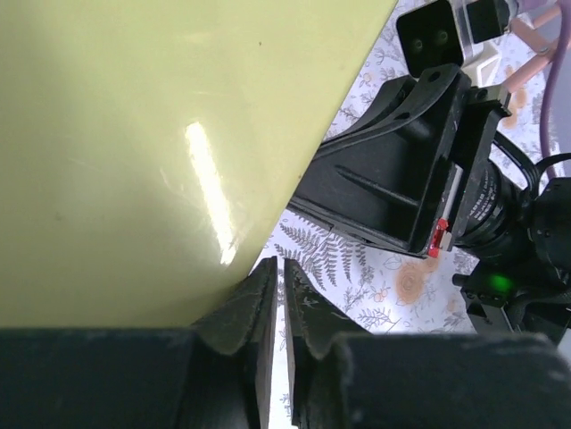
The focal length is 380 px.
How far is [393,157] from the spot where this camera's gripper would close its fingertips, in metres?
0.09

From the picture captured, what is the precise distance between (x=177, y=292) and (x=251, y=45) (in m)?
0.07

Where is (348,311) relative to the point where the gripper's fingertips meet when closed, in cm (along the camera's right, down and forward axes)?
(6.3, 7.2, 21.6)

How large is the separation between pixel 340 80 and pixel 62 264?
3.99 inches

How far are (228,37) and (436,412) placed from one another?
10.6 cm

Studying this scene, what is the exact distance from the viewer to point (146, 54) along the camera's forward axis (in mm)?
98

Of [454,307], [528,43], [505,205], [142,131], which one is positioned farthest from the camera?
[454,307]

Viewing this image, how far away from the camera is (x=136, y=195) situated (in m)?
0.10

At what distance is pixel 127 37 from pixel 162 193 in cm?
4.0

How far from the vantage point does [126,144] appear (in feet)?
0.32

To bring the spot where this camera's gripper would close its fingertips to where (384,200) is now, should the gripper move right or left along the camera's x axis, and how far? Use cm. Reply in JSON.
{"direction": "right", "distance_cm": 5.3}

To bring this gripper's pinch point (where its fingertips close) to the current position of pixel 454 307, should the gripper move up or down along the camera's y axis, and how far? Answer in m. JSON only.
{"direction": "down", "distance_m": 0.088}

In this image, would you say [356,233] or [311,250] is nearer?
[356,233]

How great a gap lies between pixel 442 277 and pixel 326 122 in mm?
361

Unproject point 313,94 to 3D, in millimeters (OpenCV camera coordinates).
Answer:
(9, -39, 126)

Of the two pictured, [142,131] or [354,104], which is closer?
[142,131]

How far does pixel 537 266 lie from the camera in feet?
0.83

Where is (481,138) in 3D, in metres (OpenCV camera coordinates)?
(0.099, -0.038, 0.194)

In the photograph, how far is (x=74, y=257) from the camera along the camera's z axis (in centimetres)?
9.7

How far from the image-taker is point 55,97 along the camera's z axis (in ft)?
0.29

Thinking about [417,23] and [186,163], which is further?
[417,23]

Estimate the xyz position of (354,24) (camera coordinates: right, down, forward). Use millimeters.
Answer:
(23, -64, 130)

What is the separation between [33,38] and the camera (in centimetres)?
8.6

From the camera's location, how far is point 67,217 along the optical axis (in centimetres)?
9.5

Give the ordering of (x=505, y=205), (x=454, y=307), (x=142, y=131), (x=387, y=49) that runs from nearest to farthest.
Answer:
(x=142, y=131) → (x=505, y=205) → (x=387, y=49) → (x=454, y=307)

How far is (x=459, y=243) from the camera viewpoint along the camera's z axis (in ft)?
0.80

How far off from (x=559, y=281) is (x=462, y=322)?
238 mm
